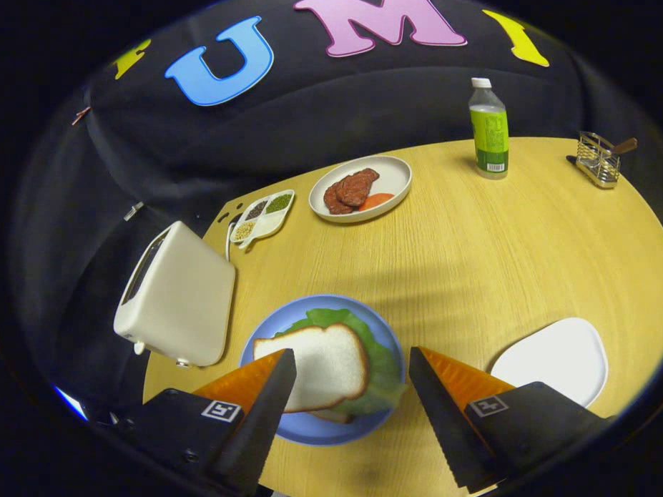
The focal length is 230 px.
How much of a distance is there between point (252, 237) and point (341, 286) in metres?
0.25

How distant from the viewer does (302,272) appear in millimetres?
353

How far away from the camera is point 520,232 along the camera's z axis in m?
0.24

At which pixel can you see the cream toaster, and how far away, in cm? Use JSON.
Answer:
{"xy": [177, 301], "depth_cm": 25.6}

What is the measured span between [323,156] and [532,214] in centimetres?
53.4

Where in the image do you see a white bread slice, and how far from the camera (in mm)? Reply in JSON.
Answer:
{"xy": [319, 365], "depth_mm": 202}

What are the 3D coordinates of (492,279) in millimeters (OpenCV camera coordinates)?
(180, 39, 218)

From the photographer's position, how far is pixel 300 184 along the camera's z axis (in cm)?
58.3

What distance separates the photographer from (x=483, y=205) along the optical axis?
29.4 centimetres

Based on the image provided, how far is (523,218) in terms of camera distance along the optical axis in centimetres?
24.7

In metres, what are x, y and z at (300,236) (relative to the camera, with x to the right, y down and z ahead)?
(-0.056, -0.025, 0.420)

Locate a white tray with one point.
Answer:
(555, 358)

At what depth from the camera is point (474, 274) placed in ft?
0.76

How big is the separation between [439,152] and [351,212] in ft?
0.90

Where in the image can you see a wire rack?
[598,159]

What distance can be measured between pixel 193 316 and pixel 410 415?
0.30 metres

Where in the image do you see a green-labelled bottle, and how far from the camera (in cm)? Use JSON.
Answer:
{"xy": [489, 129], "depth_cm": 24.8}

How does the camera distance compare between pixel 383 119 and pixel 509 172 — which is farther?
pixel 383 119

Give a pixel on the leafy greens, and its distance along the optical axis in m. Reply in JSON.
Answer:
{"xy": [380, 351], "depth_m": 0.200}

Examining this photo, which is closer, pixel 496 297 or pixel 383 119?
pixel 496 297

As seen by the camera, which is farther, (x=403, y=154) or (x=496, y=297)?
(x=403, y=154)

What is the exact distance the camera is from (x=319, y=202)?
17.66 inches

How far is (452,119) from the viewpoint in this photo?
0.45 metres
